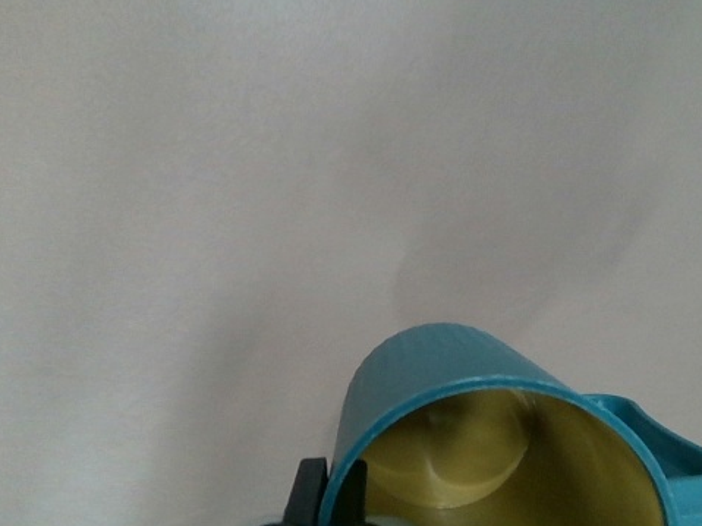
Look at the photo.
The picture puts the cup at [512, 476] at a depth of 0.210 m.
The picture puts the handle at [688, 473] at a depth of 0.159 m.
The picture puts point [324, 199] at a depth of 0.281 m.
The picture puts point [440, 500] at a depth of 0.210 m.
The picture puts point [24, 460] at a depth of 0.300 m.
